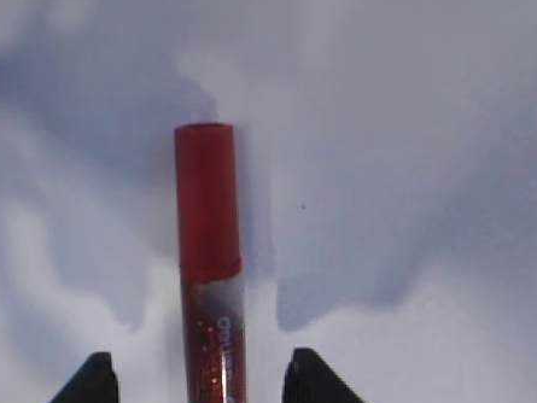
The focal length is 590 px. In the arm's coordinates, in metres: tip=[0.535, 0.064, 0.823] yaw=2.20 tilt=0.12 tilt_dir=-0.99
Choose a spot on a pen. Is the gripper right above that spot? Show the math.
Pen: pixel (211, 339)
Going straight down, the gripper lands at: (203, 331)
Gap right in the image ≈ 0.002 m
Gap up in the image ≈ -0.002 m
Image right, in the arm's axes = (cos(yaw), sin(yaw)) = (cos(2.20), sin(2.20)) = (-0.589, 0.808)
Image up, in the arm's axes = (-sin(yaw), cos(yaw)) = (-0.808, -0.589)
Move = gap right · image right + gap up · image up = 0.002 · (-0.589, 0.808) + (-0.002) · (-0.808, -0.589) = (0.000, 0.003) m
New position = tip + move = (0.535, 0.064) + (0.000, 0.003) = (0.535, 0.067) m
Length of the move = √(0.000² + 0.003²) = 0.003 m
Lined up (within 0.02 m)? 0.003 < 0.02, so yes
